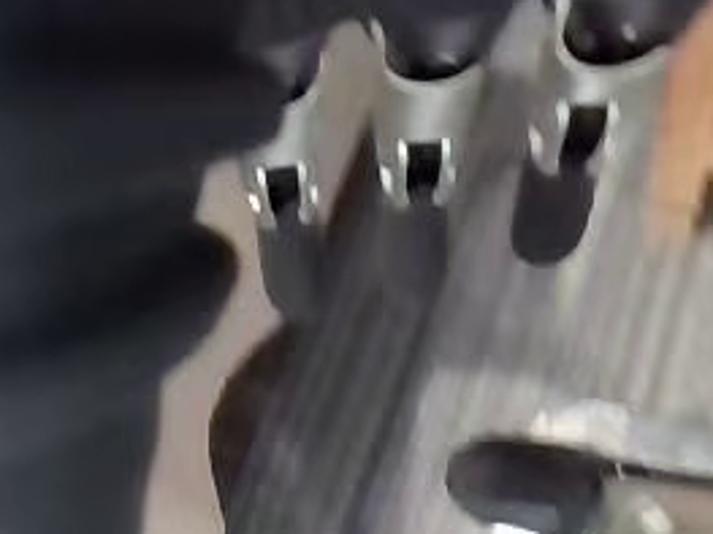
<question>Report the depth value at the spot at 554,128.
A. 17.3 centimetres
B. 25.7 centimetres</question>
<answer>A. 17.3 centimetres</answer>
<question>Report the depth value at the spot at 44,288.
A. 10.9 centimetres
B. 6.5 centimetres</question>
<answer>B. 6.5 centimetres</answer>
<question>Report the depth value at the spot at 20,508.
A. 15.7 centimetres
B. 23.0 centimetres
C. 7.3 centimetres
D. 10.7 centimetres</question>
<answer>C. 7.3 centimetres</answer>
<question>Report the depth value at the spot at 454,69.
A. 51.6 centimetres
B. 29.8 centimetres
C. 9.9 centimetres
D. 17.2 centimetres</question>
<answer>D. 17.2 centimetres</answer>
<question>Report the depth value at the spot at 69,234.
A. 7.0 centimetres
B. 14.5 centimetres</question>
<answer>A. 7.0 centimetres</answer>
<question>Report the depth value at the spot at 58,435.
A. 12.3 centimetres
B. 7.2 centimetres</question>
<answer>B. 7.2 centimetres</answer>
